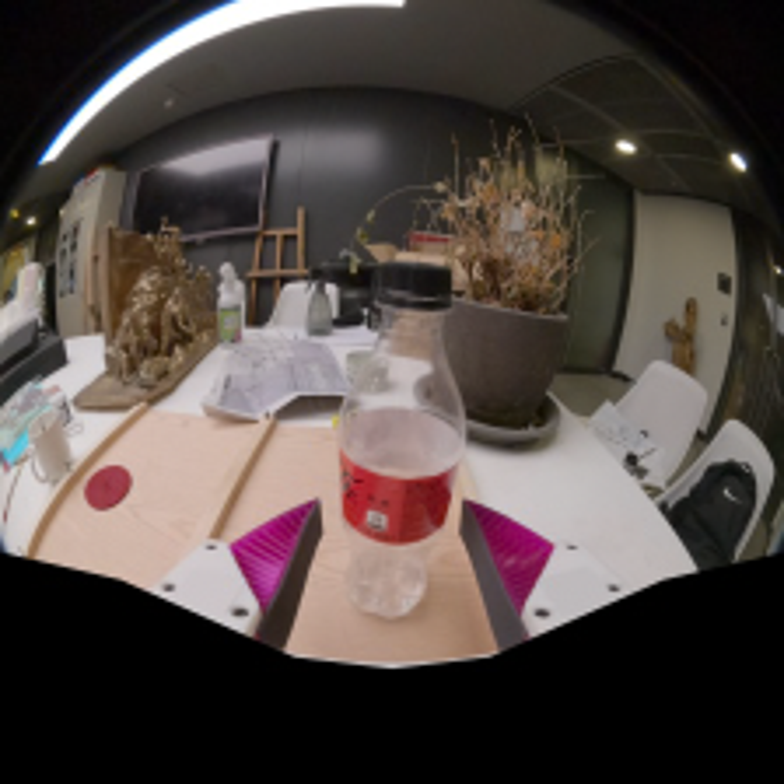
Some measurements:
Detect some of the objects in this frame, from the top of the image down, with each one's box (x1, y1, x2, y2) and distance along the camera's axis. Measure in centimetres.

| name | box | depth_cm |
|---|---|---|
| black television | [133, 136, 273, 242] | 175.5 |
| wooden easel | [248, 206, 308, 326] | 210.7 |
| bronze figurine sculpture | [74, 220, 217, 410] | 54.6 |
| white spray bottle | [217, 262, 245, 343] | 70.9 |
| white chair | [270, 280, 340, 329] | 172.8 |
| grey plant pot | [444, 298, 567, 427] | 40.1 |
| paper sheet | [203, 336, 350, 420] | 58.5 |
| paper sheet | [588, 402, 665, 490] | 97.1 |
| wooden board | [32, 413, 497, 665] | 30.8 |

